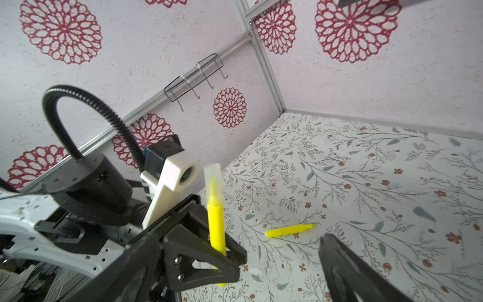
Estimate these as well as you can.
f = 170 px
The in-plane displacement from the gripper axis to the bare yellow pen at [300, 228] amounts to 14 cm right and 25 cm down.
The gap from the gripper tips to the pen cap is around 6 cm.
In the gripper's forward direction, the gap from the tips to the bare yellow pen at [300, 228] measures 22 cm.
